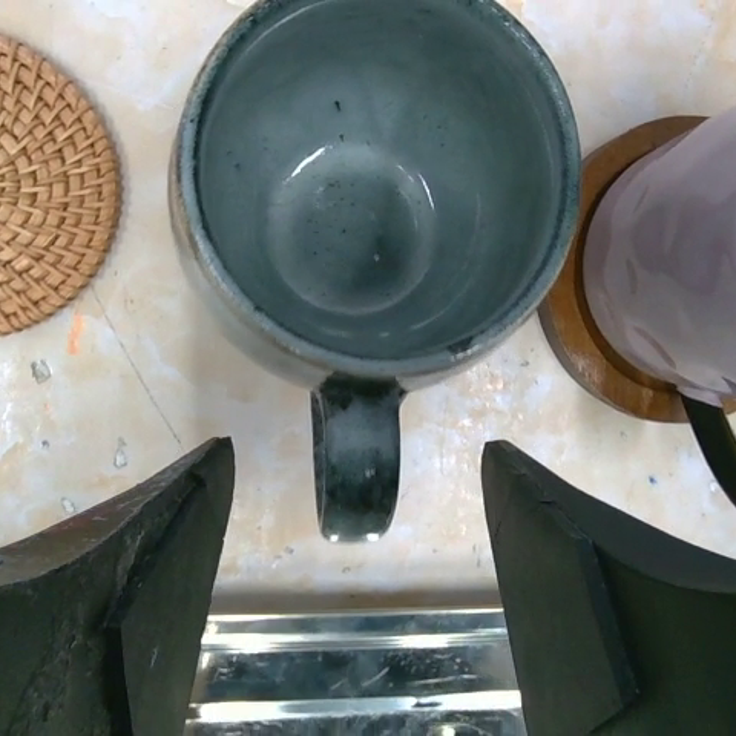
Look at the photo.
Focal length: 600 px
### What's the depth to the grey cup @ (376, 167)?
19.4 centimeters

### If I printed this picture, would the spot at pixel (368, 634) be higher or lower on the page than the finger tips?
Lower

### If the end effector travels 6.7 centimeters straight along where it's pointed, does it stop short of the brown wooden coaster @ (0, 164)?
Yes

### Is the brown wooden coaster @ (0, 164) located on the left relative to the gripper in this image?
Yes

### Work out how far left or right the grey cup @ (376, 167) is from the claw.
Right by 0.5 centimeters

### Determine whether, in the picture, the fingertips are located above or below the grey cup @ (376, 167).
Below

